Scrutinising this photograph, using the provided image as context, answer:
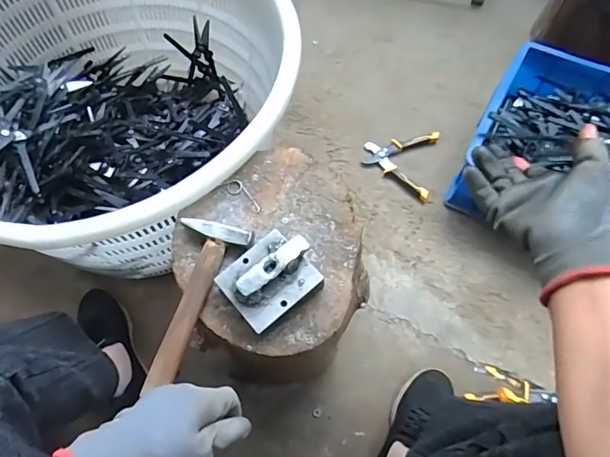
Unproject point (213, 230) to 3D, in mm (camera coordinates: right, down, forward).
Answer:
(-111, 2, 521)

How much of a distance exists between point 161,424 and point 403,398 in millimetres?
467

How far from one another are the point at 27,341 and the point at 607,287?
59.4 cm

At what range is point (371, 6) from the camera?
1.20m

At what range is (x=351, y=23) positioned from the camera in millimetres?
1170

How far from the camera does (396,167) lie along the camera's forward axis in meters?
0.94

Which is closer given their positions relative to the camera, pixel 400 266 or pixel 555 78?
pixel 400 266

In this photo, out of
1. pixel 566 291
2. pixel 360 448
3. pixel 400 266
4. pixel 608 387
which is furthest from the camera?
pixel 400 266

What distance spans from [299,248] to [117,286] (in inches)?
19.58

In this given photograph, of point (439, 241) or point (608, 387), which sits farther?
point (439, 241)

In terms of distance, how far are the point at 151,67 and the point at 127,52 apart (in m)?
0.06

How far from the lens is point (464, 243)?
863mm

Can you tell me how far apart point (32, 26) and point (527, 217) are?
0.96m

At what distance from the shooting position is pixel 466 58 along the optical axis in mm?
1099

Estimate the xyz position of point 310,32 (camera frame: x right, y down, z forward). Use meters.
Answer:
(0.012, -0.512, 1.149)

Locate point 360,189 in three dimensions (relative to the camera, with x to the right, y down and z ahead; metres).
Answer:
(0.114, -0.083, 0.934)

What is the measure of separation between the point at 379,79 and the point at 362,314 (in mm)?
600

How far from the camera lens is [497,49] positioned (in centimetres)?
110.3

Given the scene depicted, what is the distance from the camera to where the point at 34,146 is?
2.466ft

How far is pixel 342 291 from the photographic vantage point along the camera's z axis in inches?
19.96

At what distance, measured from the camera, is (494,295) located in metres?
0.82

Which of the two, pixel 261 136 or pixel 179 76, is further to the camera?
pixel 179 76

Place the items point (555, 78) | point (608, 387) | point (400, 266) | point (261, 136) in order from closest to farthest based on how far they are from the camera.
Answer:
point (608, 387) < point (261, 136) < point (400, 266) < point (555, 78)
